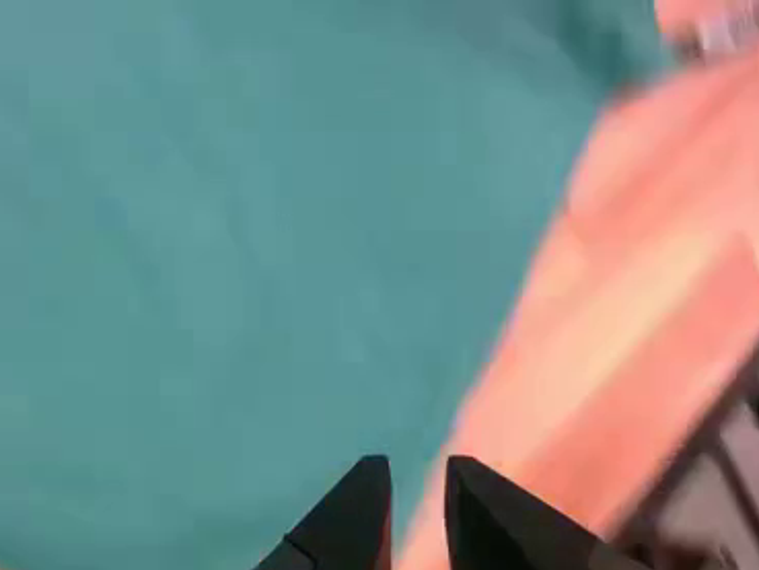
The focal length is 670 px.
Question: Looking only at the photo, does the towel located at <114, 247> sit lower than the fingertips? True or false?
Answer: False.

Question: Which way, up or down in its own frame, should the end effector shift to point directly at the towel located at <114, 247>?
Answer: up

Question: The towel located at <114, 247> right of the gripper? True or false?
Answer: False.

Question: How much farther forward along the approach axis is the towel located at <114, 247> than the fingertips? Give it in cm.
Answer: 11.4

